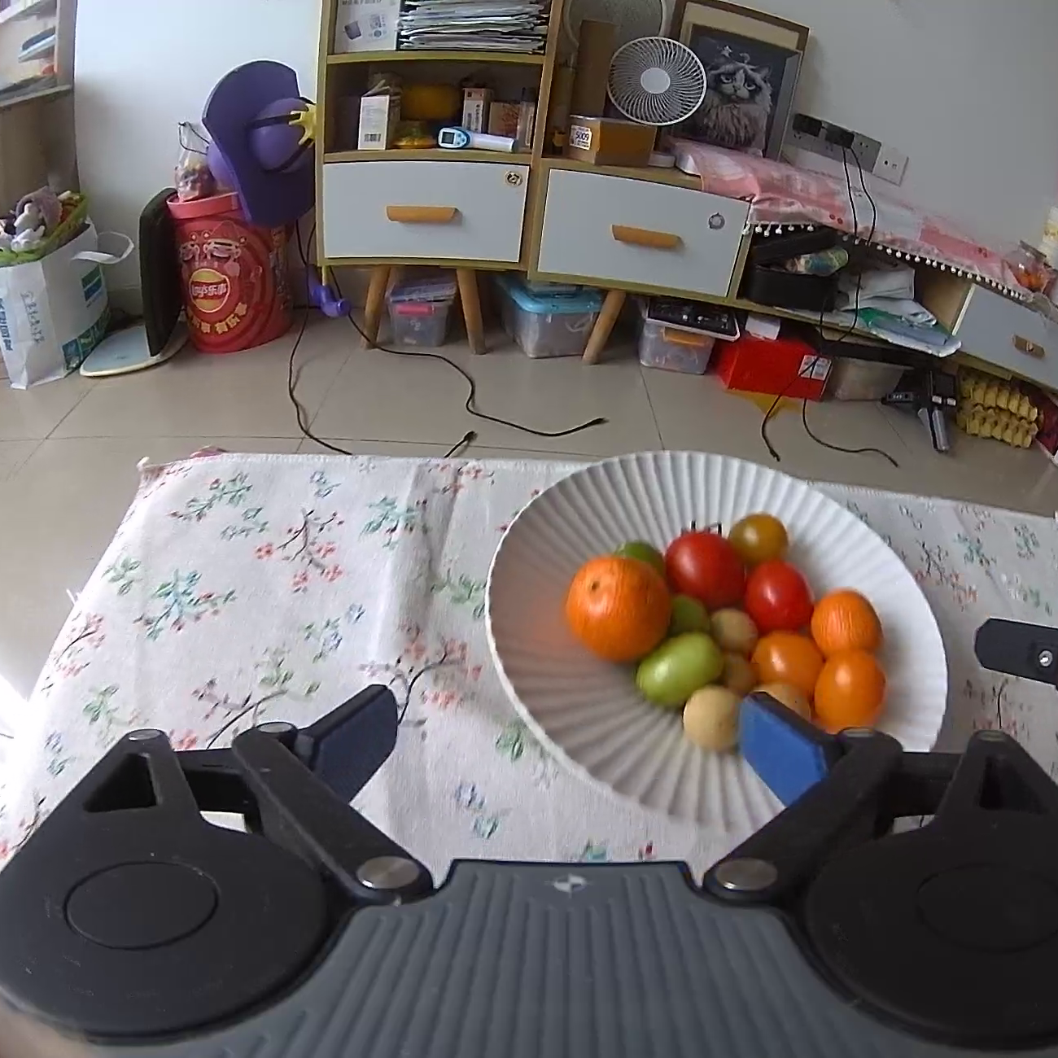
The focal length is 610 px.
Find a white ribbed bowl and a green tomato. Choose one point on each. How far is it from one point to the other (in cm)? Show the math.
White ribbed bowl: at (593, 721), depth: about 22.0 cm
Green tomato: at (688, 662), depth: about 23.0 cm
Offset across the image: about 4.2 cm
Depth offset = 23.0 - 22.0 = 1.0 cm
Distance = sqrt(offset across the image^2 + depth offset^2) = sqrt(4.2^2 + 1.0^2) = 4.3 cm
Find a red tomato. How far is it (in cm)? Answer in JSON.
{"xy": [779, 601], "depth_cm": 26.0}
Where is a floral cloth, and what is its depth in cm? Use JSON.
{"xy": [254, 589], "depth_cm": 27.7}
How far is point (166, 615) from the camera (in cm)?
25.7
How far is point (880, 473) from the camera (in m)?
1.063
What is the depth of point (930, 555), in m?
0.367
